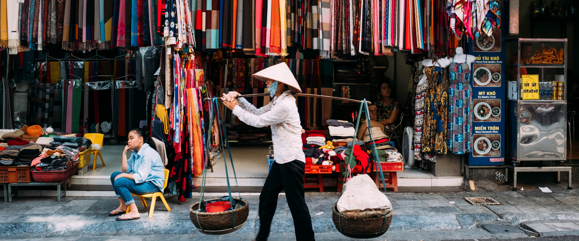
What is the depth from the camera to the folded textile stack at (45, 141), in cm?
572.7
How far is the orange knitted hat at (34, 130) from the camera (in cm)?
635.5
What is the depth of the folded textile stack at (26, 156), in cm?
511.3
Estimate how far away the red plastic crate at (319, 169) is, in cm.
539.5
